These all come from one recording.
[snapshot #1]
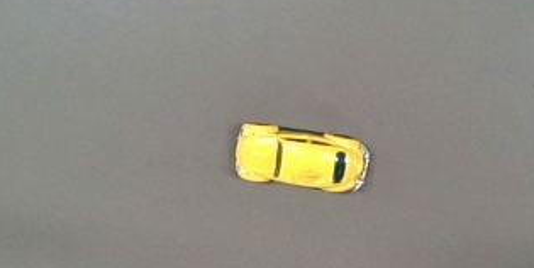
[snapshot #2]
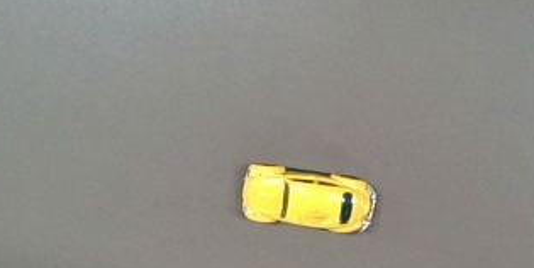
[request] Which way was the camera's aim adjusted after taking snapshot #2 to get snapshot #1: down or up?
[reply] down
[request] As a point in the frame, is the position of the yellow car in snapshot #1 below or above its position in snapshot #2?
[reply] above
